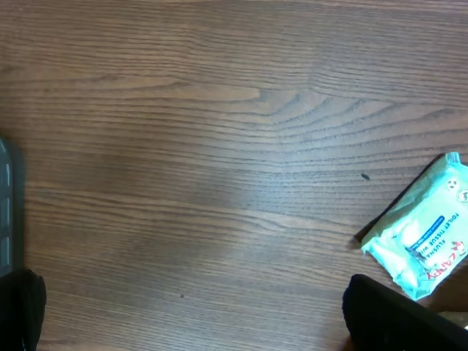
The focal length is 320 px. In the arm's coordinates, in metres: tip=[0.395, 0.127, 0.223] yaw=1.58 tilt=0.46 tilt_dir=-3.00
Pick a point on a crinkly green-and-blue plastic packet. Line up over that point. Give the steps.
Crinkly green-and-blue plastic packet: pixel (431, 228)
Spot straight below the gripper: (205, 210)
Error right in the image ~ 0.204 m
Error up in the image ~ -0.012 m
Image right, in the arm's axes = (cos(yaw), sin(yaw)) = (cos(1.58), sin(1.58)) = (-0.009, 1.000)
Image up, in the arm's axes = (-sin(yaw), cos(yaw)) = (-1.000, -0.009)
Move = error right * image right + error up * image up = 0.204 * (-0.009, 1.000) + (-0.012) * (-1.000, -0.009) = (0.010, 0.204) m
Goal = tip + move = (0.395, 0.127) + (0.010, 0.204) = (0.405, 0.331) m
Length of the move = sqrt(0.010**2 + 0.204**2) = 0.204 m
Lined up before moving (within 0.02 m)? 0.204 >= 0.02, so no
